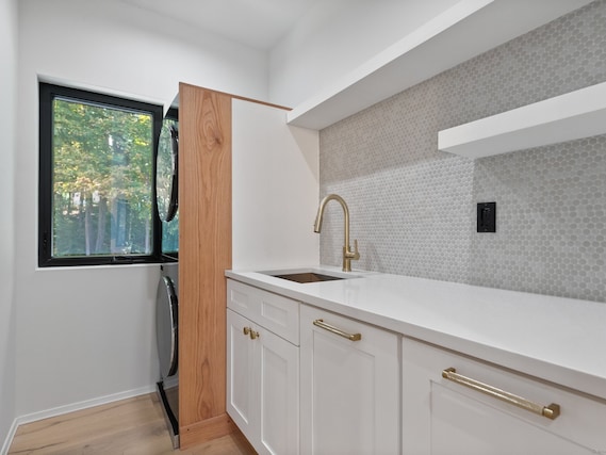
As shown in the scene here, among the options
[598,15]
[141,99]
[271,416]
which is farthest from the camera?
[141,99]

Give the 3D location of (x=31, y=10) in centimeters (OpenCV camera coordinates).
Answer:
(-157, -126, 189)

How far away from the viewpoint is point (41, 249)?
1.97 meters

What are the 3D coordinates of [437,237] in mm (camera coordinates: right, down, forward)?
(578, 41, 1380)

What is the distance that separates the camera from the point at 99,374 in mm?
2065

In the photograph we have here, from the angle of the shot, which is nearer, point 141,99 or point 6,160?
point 6,160

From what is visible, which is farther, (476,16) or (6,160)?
(6,160)

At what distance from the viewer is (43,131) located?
199cm

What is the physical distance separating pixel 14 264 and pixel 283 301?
1.65 meters

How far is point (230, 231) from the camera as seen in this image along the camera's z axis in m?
1.76

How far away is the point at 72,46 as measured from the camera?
200 centimetres

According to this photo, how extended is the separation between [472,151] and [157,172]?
1.89m

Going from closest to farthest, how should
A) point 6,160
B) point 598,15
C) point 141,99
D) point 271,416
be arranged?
1. point 598,15
2. point 271,416
3. point 6,160
4. point 141,99

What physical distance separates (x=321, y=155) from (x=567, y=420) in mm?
1799

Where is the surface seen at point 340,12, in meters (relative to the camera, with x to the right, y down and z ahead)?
(0.23, -1.29, 1.93)

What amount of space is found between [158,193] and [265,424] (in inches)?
60.0

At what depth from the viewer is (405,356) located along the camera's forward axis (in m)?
0.75

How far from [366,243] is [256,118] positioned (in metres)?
0.95

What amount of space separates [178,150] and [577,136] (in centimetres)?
161

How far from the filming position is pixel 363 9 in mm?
1752

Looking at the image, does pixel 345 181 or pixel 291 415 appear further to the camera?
pixel 345 181

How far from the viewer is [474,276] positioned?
124 cm

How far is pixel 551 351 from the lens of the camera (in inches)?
20.9
